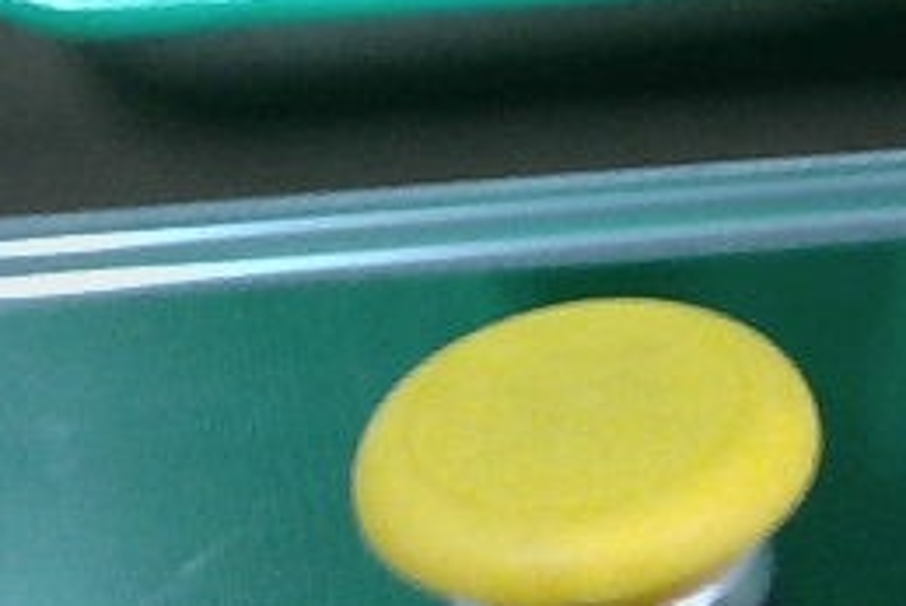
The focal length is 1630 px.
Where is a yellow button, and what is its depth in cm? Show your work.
Position in the image: (582, 457)
Edges: (358, 460), (816, 460)
Size in the image = 816 − 358 = 458 px
Physical size ≈ 4.0 cm
Depth = focal length × physical size / size in the image = 1630 × 4.0 / 458 = 14.2 cm
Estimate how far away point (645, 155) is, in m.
0.25
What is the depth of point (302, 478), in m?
0.19
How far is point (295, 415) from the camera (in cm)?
18.6
